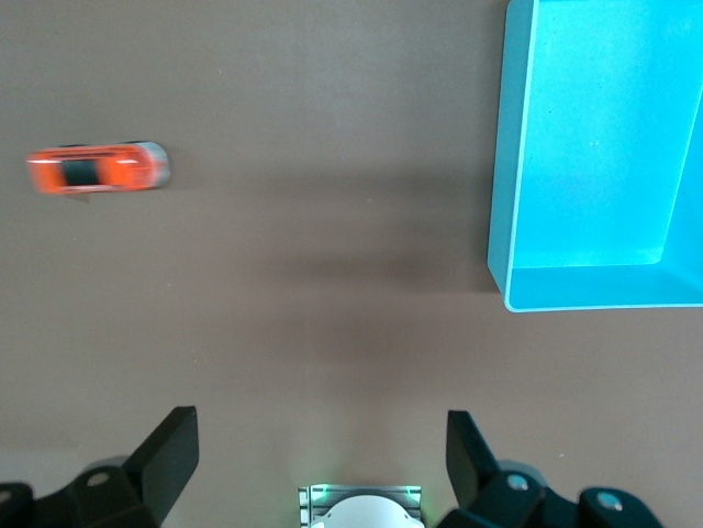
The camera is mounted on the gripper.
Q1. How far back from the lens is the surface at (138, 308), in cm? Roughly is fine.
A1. 57

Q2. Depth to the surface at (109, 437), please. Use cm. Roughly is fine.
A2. 64

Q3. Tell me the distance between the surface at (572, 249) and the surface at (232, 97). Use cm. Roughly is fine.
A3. 45

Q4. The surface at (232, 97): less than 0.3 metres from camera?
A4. no

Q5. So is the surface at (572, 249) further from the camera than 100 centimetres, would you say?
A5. no

